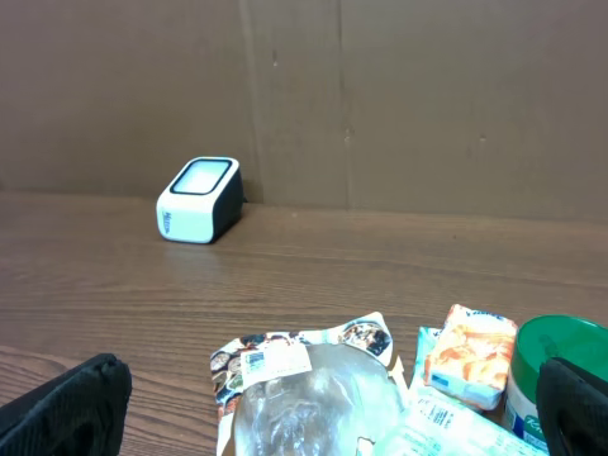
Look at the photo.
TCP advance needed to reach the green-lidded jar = 12.8 cm
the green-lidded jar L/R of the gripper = Right
